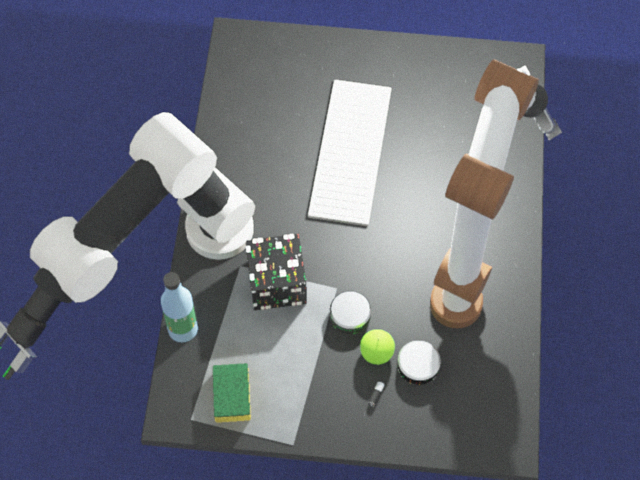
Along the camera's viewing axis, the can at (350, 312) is 251 centimetres out.
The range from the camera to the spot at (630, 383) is 316 centimetres.
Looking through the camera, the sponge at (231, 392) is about 243 centimetres away.
